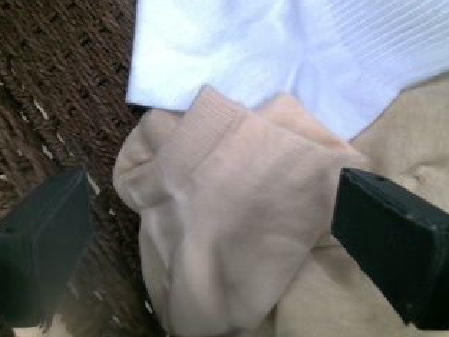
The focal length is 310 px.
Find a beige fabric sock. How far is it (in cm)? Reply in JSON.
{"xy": [227, 179], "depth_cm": 11.6}
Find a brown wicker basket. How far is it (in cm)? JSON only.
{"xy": [5, 111], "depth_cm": 14.4}
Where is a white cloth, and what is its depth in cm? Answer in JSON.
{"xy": [336, 48], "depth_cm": 13.7}
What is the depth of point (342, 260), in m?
0.130
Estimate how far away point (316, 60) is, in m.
0.140
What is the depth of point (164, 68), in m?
0.156
